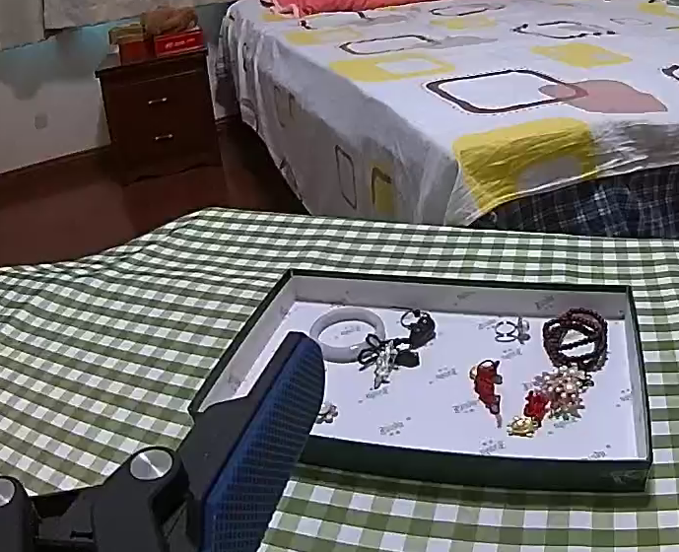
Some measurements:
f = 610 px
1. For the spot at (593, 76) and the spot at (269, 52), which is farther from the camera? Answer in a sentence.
Comparing how far the spot at (593, 76) and the spot at (269, 52) are from the camera, the farther is the spot at (269, 52).
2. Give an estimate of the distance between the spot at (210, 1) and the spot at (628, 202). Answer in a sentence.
The straight-line distance between the spot at (210, 1) and the spot at (628, 202) is 2145 millimetres.
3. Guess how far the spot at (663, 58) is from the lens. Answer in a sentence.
Relative to the camera, the spot at (663, 58) sits at a depth of 1108 millimetres.
